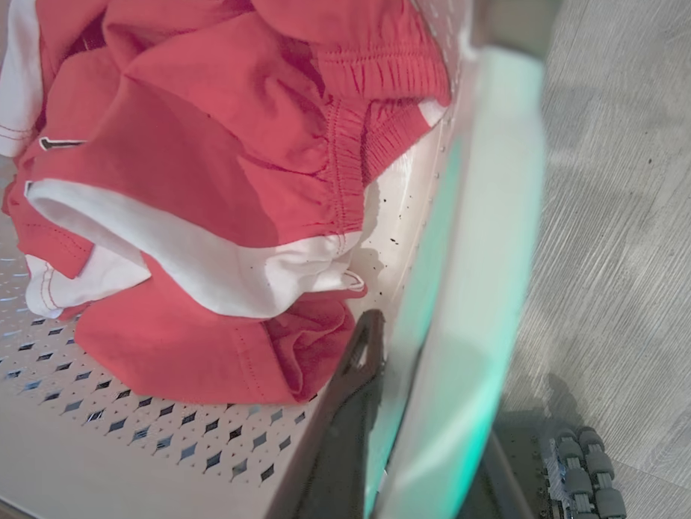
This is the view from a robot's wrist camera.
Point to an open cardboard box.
not in this picture
Give a pixel on a perforated wall, and its distance along the optical axis in centimetres.
(29, 409), 18 centimetres
i need the depth for the spot at (169, 354)
Answer in centimetres. A rough figure will do. Digits only.
17
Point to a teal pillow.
not in the image
Compute the depth of the spot at (187, 238) in camera coordinates. Answer in centimetres. A rough figure will do. Digits only.
15
